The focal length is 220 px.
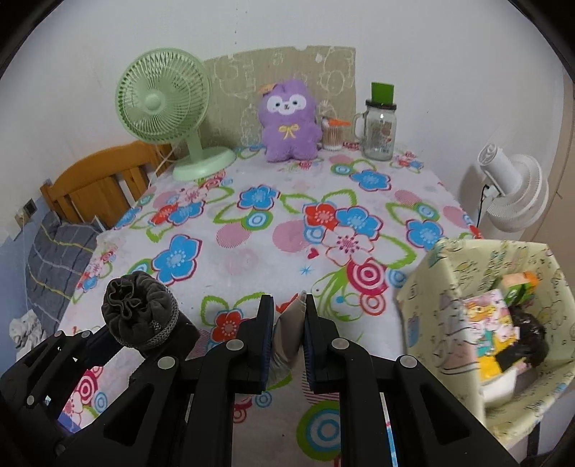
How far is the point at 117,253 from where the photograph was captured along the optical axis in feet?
1.030

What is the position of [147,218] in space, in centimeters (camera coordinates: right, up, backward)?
(-27.7, 5.5, -37.9)

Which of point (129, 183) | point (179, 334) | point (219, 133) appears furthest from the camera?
point (129, 183)

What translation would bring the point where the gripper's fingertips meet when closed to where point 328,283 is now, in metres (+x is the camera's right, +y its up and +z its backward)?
(0.046, -0.005, -0.112)

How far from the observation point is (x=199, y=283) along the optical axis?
0.843 ft

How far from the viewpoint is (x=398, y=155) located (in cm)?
48.4

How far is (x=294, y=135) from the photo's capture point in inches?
17.37

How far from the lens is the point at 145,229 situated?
35.1 cm

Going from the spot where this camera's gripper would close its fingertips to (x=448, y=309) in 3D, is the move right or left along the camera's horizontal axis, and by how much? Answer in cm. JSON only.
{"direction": "right", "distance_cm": 10.2}

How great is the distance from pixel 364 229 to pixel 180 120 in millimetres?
390

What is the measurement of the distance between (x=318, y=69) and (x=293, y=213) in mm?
418

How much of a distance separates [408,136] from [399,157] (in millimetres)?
141

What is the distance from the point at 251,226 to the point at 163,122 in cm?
28.4

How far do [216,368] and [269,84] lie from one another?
0.610m

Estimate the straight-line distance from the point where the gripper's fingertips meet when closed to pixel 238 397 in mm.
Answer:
112

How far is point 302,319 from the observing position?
10.2 cm

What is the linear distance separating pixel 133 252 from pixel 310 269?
11.46 inches

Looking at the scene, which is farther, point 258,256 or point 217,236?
point 217,236

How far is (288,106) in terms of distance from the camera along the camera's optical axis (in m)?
0.428

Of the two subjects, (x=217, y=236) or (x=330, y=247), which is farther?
(x=217, y=236)

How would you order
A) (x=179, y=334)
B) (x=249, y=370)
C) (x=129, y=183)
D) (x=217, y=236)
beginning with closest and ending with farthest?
1. (x=249, y=370)
2. (x=179, y=334)
3. (x=217, y=236)
4. (x=129, y=183)

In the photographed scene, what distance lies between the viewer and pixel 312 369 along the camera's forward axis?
0.071 metres

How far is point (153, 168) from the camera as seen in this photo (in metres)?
0.628

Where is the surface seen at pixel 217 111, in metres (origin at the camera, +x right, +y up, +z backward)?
(-0.191, 0.378, -0.518)

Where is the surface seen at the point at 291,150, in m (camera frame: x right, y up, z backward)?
(0.012, 0.213, -0.460)

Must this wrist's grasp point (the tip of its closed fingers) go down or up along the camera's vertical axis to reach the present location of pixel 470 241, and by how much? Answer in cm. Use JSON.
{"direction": "up", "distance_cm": 4.0}

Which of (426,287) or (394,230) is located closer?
(426,287)
